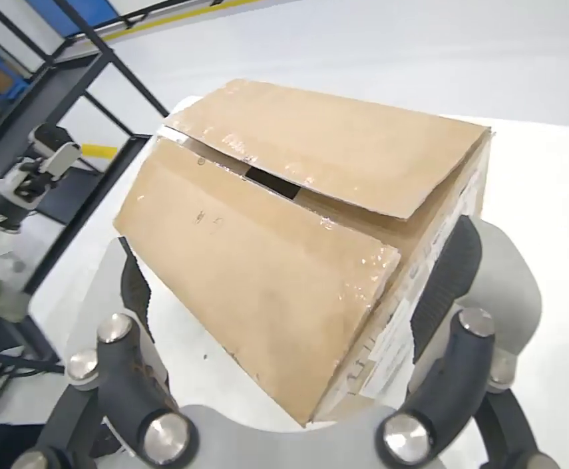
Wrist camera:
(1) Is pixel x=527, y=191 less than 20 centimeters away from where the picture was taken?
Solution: No.
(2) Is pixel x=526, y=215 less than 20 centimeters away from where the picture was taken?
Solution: No.
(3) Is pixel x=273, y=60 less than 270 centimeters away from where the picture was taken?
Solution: Yes.
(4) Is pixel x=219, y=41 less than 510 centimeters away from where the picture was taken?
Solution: Yes.
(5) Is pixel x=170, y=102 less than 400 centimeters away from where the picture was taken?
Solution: Yes.
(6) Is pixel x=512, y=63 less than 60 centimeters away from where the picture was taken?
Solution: No.
